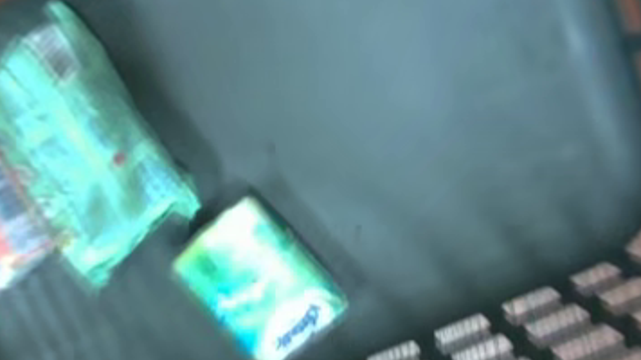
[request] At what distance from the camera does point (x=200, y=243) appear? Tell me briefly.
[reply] The camera sees point (x=200, y=243) at a depth of 28 cm.
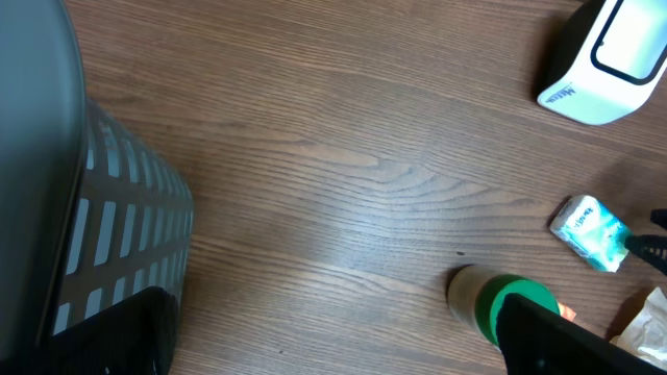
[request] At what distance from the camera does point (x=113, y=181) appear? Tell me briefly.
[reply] The camera sees point (x=113, y=181) at a depth of 15 cm.
